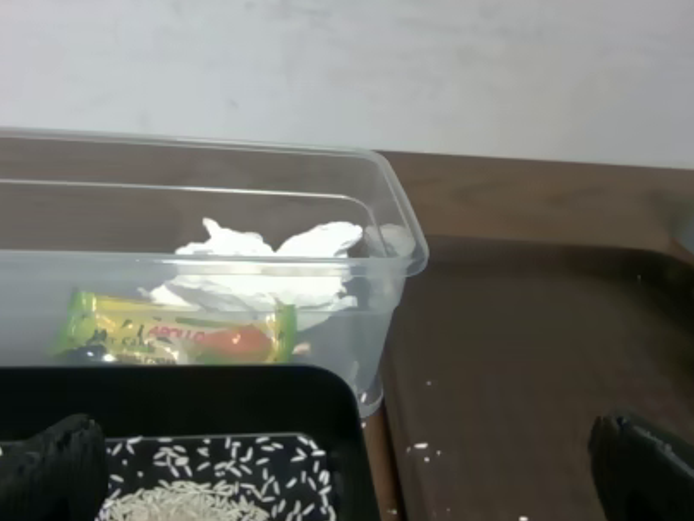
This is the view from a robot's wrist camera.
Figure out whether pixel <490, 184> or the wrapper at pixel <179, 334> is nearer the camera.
The wrapper at pixel <179, 334>.
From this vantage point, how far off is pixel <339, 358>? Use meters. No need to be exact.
0.29 m.
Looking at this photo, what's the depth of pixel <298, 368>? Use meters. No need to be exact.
0.27 m.
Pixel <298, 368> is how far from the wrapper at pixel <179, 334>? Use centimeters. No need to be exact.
6 cm.
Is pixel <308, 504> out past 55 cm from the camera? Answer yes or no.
No.
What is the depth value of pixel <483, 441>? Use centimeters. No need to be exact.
31 cm.
